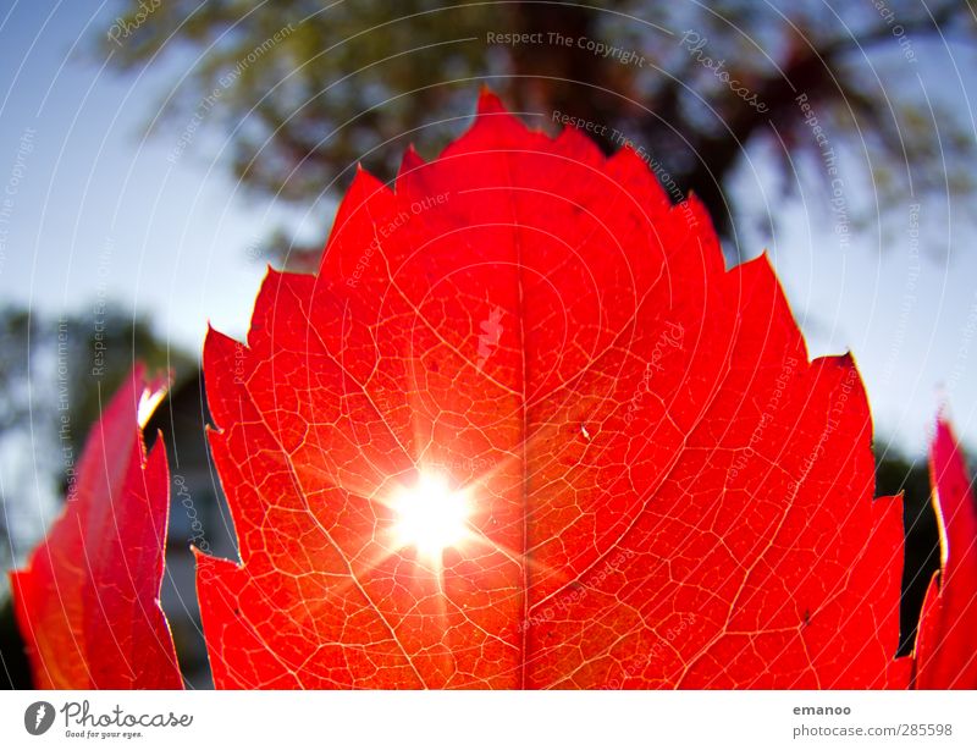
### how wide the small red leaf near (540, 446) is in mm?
63mm.

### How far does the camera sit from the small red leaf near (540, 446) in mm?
98mm.

